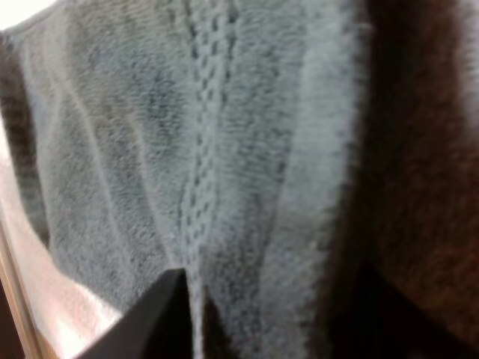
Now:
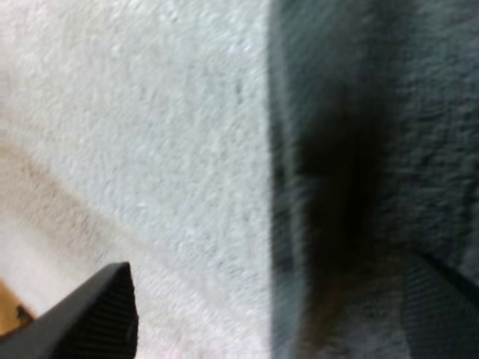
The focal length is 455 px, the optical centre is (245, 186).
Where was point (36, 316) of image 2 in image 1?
out of view
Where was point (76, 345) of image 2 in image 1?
on the gripper
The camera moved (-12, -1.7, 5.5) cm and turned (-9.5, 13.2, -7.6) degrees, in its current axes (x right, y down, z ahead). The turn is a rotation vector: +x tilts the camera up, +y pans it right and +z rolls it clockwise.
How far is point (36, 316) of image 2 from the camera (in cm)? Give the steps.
Match in image 1: out of view, so can't triangulate
Depth ≈ 38.2 cm
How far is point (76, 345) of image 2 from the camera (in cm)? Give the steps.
Match in image 1: it moves with the camera, so can't triangulate
Depth ≈ 7.6 cm
